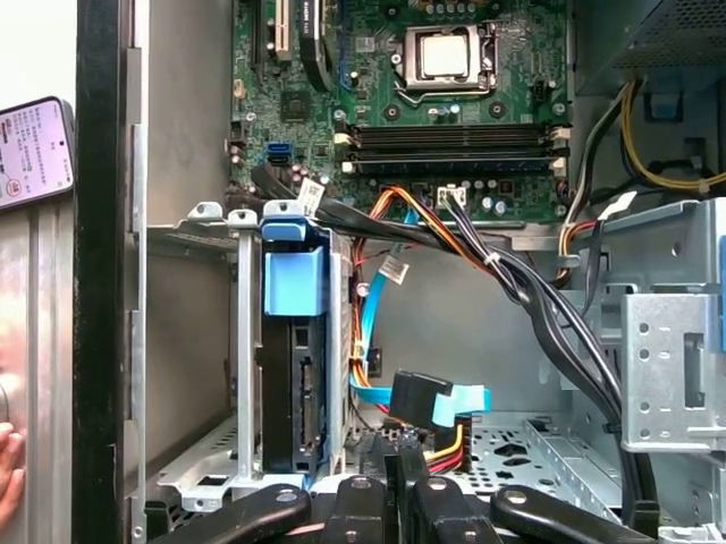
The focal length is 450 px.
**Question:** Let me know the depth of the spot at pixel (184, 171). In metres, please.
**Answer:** It's roughly 0.266 metres from the lens.

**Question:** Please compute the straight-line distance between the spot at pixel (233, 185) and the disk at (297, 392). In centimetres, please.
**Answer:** About 18.8 centimetres apart.

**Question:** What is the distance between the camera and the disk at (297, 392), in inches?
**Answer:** 7.5 inches, roughly.

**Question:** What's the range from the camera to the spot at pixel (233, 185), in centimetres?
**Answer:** Its depth is about 32.3 centimetres.

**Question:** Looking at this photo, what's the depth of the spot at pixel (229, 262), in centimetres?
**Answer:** About 34.1 centimetres.

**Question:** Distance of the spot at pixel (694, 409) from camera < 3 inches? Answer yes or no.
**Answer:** No.

